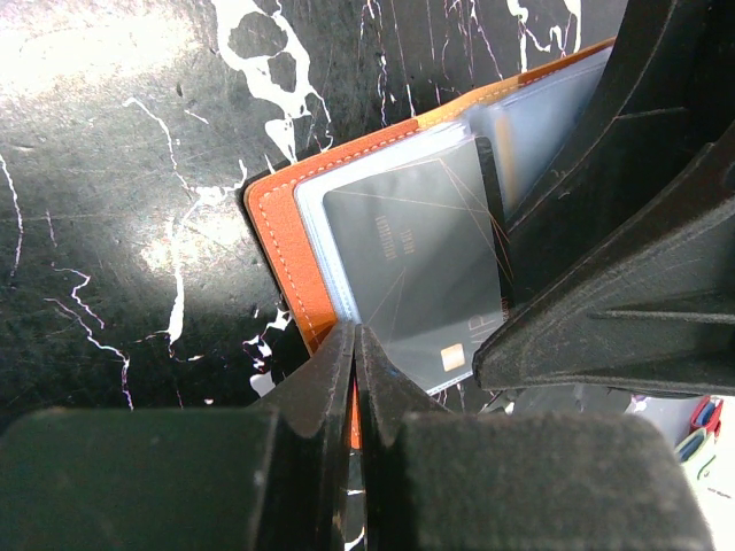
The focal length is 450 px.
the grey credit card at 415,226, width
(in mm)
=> Approx. 53 mm
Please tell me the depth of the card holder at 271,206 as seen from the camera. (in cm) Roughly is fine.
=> Approx. 12 cm
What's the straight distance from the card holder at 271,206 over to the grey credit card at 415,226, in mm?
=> Approx. 46 mm
